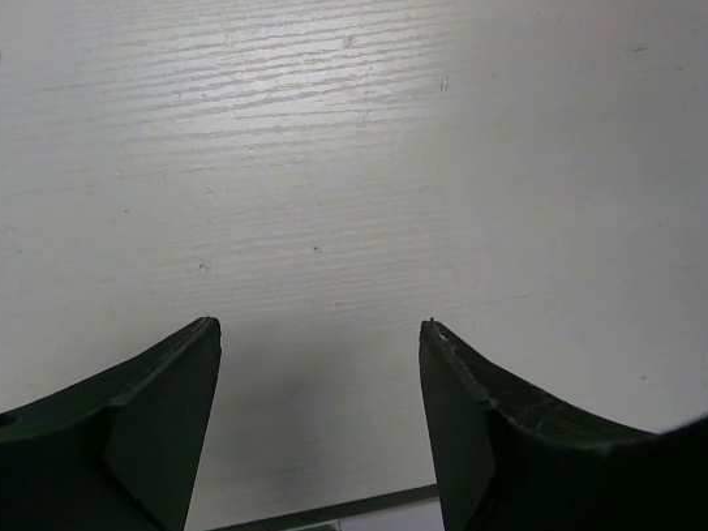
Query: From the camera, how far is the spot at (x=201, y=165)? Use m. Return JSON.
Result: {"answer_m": 0.23}
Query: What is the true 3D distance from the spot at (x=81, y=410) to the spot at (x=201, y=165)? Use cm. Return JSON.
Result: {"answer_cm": 17}
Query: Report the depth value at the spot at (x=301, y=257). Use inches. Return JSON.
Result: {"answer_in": 10}
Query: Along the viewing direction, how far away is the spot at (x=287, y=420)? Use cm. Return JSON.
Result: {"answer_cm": 25}
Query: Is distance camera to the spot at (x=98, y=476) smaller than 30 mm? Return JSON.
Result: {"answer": false}
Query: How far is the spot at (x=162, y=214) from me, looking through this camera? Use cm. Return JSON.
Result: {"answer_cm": 23}
